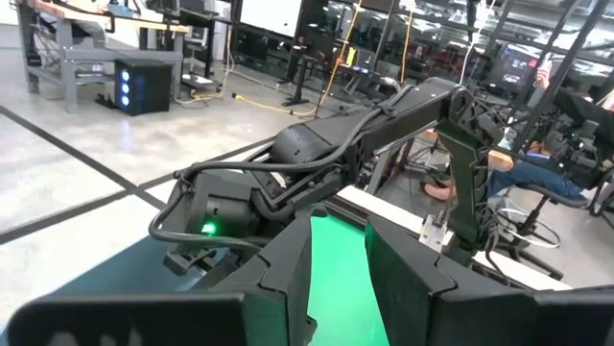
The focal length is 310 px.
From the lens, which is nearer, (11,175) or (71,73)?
(11,175)

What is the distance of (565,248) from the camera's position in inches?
106.11

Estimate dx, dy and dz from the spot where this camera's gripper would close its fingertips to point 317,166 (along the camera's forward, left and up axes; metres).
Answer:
(0.153, 0.004, 0.027)

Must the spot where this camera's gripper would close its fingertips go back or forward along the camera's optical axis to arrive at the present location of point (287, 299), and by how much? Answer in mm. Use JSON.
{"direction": "back", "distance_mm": 49}

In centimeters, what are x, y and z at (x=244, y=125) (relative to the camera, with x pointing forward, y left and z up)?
(337.3, 71.6, 54.8)

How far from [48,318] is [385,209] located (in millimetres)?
808

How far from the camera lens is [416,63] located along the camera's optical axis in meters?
4.447

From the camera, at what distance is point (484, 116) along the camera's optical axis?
0.388 meters

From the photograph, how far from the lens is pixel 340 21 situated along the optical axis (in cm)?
455.7

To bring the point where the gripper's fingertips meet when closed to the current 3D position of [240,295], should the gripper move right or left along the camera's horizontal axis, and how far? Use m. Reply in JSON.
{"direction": "left", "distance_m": 0.018}

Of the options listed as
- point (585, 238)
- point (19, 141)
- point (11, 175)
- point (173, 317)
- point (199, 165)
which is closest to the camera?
point (173, 317)

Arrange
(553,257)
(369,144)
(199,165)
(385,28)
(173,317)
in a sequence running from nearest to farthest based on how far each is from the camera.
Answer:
(173,317)
(199,165)
(369,144)
(553,257)
(385,28)

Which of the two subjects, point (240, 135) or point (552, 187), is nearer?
point (552, 187)

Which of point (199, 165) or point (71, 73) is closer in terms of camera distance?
point (199, 165)

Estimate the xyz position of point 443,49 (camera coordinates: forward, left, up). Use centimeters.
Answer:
(429.8, -185.9, 175.8)

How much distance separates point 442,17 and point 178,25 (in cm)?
341.0

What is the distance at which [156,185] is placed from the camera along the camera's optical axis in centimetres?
203.1

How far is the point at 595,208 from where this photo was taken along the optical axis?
3789 mm

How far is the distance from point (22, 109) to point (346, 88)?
376.9 centimetres

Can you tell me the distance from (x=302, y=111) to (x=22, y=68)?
3084mm

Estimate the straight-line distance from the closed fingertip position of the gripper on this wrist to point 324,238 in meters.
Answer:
0.536

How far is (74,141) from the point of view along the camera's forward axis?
2.241m

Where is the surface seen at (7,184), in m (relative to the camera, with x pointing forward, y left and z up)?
(1.698, 1.672, -0.044)

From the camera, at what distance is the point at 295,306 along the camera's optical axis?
71mm

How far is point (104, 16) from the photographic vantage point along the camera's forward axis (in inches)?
97.20

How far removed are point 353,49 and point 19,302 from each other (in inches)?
159.95

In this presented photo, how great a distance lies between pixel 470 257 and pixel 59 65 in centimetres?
345.3
